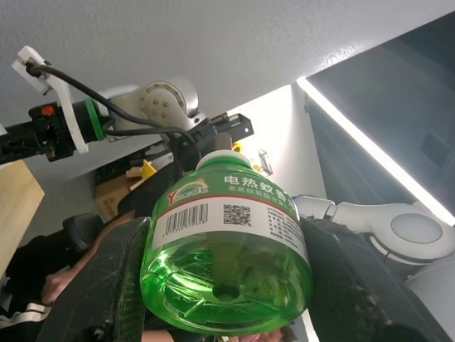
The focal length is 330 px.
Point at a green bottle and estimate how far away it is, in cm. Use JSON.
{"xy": [226, 271], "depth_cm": 7.5}
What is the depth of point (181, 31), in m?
0.633
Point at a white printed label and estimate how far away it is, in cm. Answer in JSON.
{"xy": [221, 213], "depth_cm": 7.3}
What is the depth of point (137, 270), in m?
0.077
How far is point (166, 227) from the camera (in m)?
0.078
